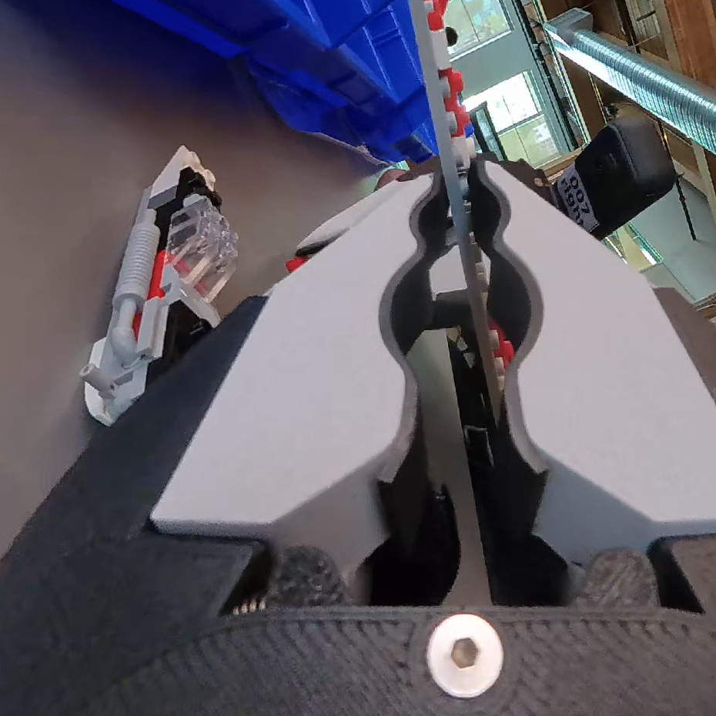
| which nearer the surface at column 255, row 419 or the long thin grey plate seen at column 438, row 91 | surface at column 255, row 419 |
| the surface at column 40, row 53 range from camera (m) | 0.176 |
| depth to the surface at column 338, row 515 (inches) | 2.9 |
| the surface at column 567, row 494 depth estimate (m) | 0.070 |
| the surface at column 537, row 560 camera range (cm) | 38.9 |
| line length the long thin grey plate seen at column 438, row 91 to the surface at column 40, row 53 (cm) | 11.9 |
